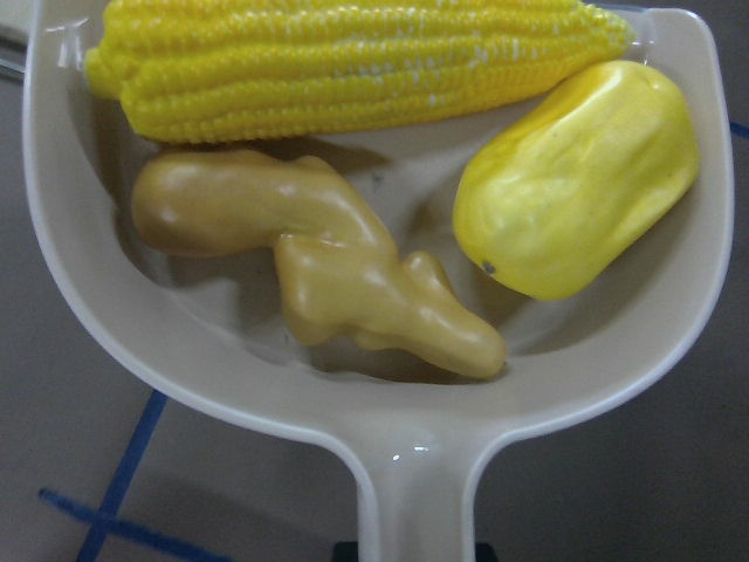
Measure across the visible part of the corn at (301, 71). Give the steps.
Real span ≈ 15.7 cm
Edges: (86, 71), (577, 71)
Span in the image = 577 - 86 = 491 px
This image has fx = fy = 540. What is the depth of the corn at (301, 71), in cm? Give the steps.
Distance from the camera = focal length * real span / span in the image = 540 * 15.7 / 491 = 17.3 cm
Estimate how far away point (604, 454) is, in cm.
33.7
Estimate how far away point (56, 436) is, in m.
0.31
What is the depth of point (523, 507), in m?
0.33
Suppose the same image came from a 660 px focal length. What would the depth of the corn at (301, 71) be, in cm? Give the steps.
Distance from the camera = focal length * real span / span in the image = 660 * 15.7 / 491 = 21.1 cm
